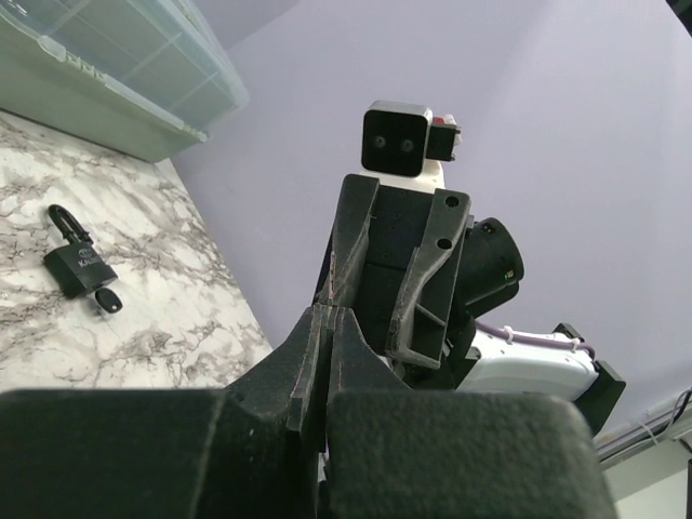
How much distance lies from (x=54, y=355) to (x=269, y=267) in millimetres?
517

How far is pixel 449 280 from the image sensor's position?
0.767 ft

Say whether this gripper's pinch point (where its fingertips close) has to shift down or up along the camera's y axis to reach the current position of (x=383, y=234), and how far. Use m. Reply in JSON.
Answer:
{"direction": "up", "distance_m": 0.037}

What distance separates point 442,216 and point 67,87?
17.82 inches

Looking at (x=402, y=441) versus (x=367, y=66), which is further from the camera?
(x=367, y=66)

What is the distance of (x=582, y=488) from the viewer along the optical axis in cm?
3.0

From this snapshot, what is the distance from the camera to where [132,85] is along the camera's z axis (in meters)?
0.518

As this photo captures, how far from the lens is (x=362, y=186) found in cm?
24.9

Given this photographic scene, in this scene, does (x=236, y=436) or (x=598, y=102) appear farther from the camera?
(x=598, y=102)

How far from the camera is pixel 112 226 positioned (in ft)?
1.771

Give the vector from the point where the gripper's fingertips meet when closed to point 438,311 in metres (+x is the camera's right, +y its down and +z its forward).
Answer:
(0.055, 0.007, 0.080)

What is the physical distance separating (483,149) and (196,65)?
521 millimetres

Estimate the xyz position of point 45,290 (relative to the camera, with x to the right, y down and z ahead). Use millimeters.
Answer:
(-278, 23, 383)

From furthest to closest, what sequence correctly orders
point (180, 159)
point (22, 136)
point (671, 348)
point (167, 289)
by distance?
point (180, 159)
point (671, 348)
point (167, 289)
point (22, 136)

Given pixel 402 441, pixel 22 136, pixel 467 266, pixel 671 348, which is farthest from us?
pixel 671 348

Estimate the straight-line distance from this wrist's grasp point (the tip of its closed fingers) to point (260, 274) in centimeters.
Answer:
73.3

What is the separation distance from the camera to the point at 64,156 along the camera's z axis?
521mm

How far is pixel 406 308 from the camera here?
176mm

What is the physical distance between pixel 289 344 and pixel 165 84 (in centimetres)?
56.8

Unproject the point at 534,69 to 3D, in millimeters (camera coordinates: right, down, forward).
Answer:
(349, -368, 792)

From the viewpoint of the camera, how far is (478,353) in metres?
0.378

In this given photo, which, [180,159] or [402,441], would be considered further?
[180,159]

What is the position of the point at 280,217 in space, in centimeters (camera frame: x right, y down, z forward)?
(-14.0, -9.5, 86.0)

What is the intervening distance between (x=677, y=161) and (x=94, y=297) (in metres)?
0.936

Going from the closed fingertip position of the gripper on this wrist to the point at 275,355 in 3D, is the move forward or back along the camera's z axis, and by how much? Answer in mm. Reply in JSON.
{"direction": "back", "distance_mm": 52}

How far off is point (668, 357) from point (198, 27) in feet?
3.136

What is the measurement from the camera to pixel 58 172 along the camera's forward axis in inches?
19.48
